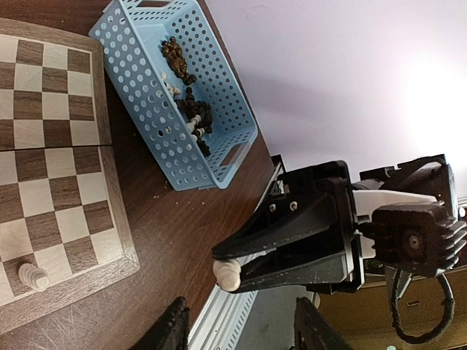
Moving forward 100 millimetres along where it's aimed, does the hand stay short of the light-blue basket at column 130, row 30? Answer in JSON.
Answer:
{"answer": true}
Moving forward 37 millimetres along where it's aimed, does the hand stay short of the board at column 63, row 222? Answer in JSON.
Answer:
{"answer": true}
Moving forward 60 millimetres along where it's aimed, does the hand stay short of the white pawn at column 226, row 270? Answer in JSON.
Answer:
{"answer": false}
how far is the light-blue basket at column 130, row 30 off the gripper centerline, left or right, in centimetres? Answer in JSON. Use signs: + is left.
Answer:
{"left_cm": 13.0}
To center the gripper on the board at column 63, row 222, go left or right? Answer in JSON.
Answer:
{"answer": "left"}
